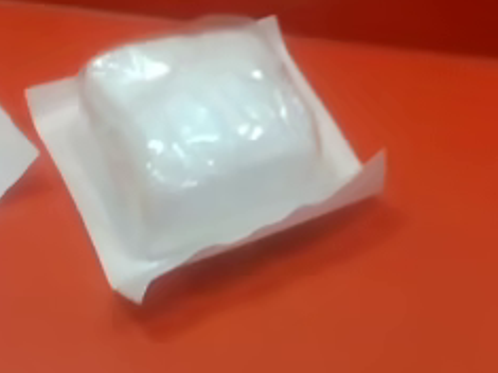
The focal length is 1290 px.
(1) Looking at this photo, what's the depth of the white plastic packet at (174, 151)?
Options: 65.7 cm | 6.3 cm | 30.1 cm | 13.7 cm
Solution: 30.1 cm
